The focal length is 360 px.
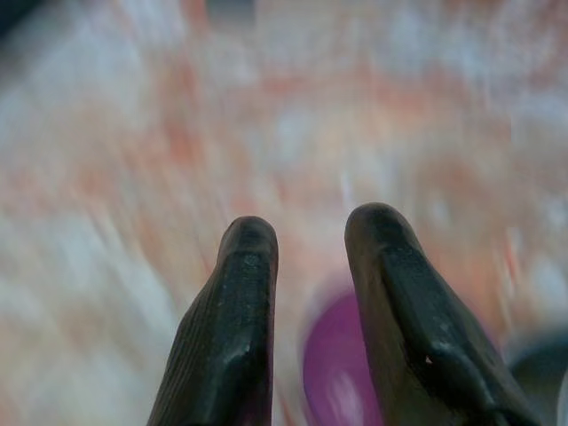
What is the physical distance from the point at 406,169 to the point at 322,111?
0.313 ft

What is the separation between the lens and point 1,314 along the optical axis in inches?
8.09

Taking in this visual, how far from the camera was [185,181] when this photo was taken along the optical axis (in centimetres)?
27.4

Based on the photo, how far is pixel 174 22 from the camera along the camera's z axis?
1.333ft

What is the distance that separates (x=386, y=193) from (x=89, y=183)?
227 mm

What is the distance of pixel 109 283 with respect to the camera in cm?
22.2

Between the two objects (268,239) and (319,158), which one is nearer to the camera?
(268,239)

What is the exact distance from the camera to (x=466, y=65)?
1.351ft

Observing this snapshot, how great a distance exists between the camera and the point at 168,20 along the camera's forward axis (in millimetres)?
408

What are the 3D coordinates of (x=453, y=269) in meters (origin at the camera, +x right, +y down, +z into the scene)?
(0.118, 0.039, 0.252)

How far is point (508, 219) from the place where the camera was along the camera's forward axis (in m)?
0.283

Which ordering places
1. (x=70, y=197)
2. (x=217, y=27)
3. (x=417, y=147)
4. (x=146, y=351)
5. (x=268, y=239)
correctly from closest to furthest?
(x=268, y=239) < (x=146, y=351) < (x=70, y=197) < (x=417, y=147) < (x=217, y=27)

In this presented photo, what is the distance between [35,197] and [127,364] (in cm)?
14.2

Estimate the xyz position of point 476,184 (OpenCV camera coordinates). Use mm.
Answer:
(162, -25, 302)

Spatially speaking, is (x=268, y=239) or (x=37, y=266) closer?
(x=268, y=239)

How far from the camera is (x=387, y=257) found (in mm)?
71

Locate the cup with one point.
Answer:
(336, 373)

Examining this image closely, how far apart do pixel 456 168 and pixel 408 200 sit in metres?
0.065
